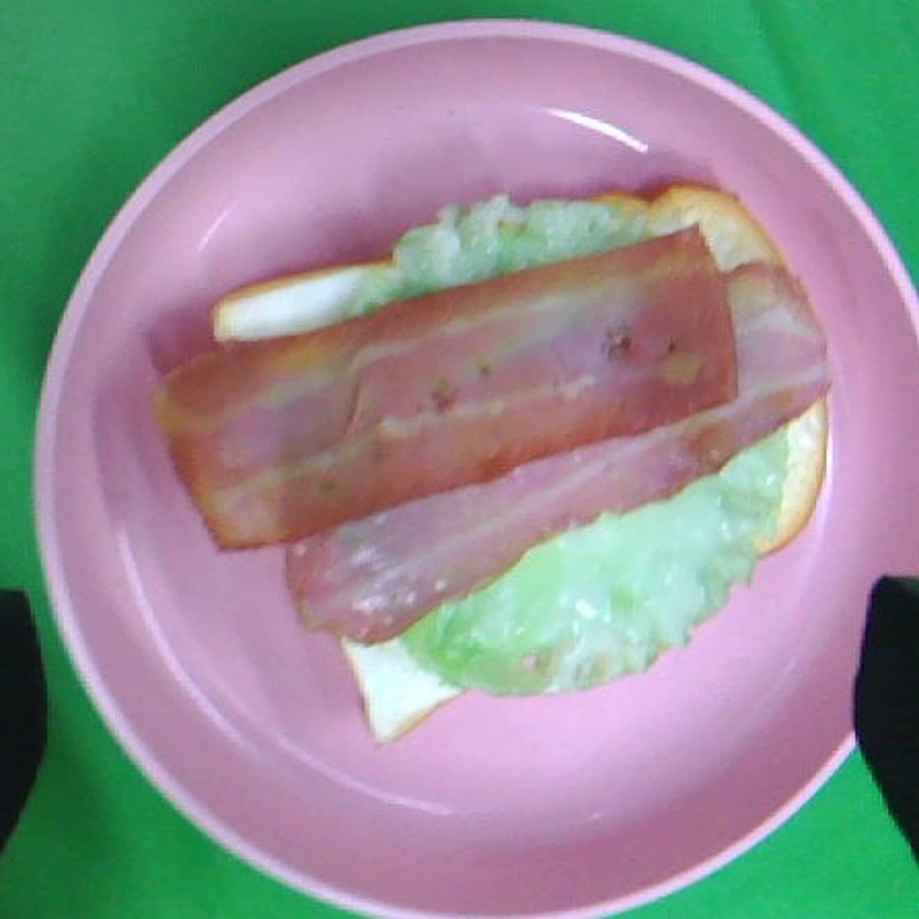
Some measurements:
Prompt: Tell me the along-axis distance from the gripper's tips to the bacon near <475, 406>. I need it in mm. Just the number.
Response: 110

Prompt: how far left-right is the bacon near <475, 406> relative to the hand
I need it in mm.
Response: 7 right

